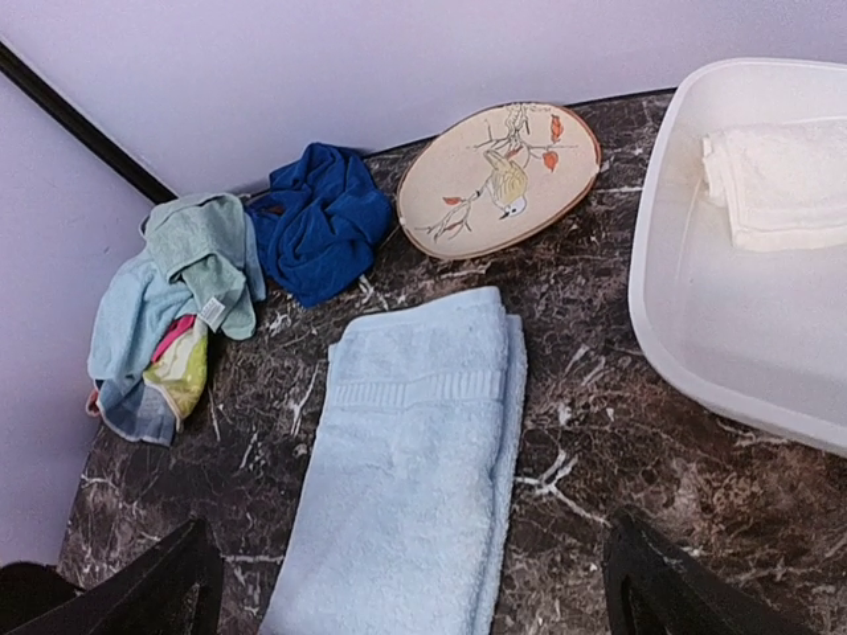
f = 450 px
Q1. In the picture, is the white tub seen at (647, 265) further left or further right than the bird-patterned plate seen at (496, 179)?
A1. Right.

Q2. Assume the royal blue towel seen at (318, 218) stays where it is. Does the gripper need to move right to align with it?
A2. No.

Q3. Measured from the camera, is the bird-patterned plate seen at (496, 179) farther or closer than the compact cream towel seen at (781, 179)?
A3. Farther.

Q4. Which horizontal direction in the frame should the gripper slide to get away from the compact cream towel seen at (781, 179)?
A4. Left.

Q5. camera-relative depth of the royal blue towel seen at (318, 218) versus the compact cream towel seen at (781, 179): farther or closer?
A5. Farther.

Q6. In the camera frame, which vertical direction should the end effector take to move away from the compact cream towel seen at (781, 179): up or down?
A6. Down.

